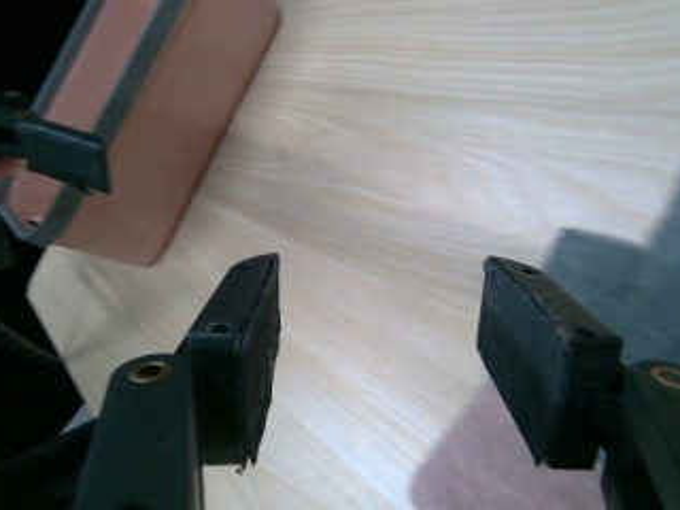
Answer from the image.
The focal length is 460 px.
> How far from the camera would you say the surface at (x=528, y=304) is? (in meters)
about 0.082 m
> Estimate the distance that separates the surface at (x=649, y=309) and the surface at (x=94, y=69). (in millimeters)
about 493 mm
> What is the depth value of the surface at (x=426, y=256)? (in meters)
about 0.218 m
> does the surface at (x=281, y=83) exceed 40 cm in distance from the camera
nope
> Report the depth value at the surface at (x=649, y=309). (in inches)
about 5.8 in
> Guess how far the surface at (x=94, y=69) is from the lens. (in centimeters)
about 44.5 cm
